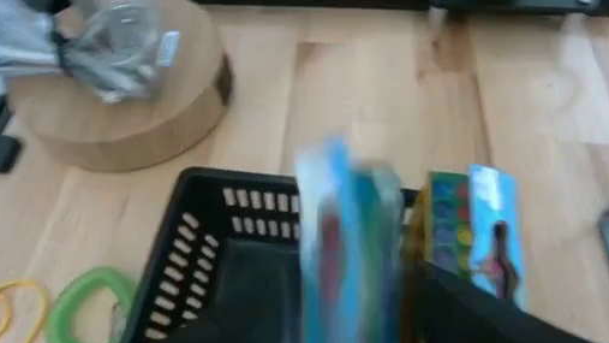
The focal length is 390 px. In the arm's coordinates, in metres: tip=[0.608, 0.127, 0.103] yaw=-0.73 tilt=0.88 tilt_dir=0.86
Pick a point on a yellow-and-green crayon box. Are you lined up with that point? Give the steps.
Yellow-and-green crayon box: pixel (347, 279)
Spot straight below the gripper: (357, 275)
Gap right in the picture ≈ -0.003 m
Gap up in the picture ≈ -0.003 m
Picture right, in the arm's axes = (cos(yaw), sin(yaw)) = (cos(-0.73), sin(-0.73)) = (0.745, -0.667)
Picture up, in the arm's axes = (-sin(yaw), cos(yaw)) = (0.667, 0.745)
Move = gap right × picture right + gap up × picture up = -0.003 × (0.745, -0.667) + (-0.003) × (0.667, 0.745) = (-0.004, 0.000) m
Goal = tip + move = (0.608, 0.127) + (-0.004, 0.000) = (0.604, 0.127) m
Distance to move = √((-0.004)² + 0.000²) = 0.004 m
Lined up (within 0.02 m)? 0.004 < 0.02, so yes
